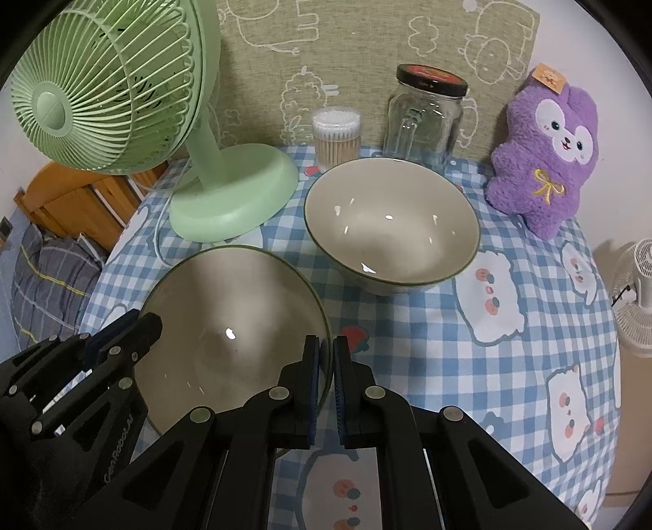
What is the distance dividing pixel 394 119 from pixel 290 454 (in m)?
0.30

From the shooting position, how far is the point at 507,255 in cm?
21.7

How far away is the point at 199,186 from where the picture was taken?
265 millimetres

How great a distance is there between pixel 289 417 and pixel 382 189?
0.19 metres

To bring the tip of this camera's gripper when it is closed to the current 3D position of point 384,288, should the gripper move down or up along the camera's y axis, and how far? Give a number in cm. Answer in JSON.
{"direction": "up", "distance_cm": 3.1}

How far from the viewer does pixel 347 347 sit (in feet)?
0.35

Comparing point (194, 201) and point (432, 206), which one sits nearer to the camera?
point (432, 206)

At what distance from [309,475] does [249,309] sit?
0.13 metres

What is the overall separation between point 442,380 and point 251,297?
15.5cm

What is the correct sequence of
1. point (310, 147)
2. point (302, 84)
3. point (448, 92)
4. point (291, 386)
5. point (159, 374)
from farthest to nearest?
1. point (310, 147)
2. point (302, 84)
3. point (448, 92)
4. point (159, 374)
5. point (291, 386)

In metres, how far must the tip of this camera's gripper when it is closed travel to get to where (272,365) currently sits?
0.05

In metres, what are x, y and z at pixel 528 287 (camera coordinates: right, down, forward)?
(0.212, 0.008, 0.197)

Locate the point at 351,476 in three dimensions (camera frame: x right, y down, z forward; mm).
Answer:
(20, 139, 138)

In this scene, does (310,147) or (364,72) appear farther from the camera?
(310,147)

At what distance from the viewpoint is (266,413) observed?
0.07 m

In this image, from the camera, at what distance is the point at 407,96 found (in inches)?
7.01

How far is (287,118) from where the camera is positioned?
0.955 ft

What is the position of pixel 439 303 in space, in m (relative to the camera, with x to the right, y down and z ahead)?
(0.099, 0.020, 0.200)

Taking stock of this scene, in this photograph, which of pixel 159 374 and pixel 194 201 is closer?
pixel 159 374

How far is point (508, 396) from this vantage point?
153mm

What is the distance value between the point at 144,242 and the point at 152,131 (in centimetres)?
19.0

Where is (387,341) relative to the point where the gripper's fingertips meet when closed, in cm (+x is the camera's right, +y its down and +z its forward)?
(4.8, 1.1, 5.8)

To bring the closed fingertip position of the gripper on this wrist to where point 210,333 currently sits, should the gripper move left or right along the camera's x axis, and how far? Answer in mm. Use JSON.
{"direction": "left", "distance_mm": 81}

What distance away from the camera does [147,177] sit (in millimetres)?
340

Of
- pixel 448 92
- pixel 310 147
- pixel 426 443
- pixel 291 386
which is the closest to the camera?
pixel 426 443

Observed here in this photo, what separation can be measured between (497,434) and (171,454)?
8.62 inches

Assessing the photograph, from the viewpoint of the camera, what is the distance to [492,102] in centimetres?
20.7
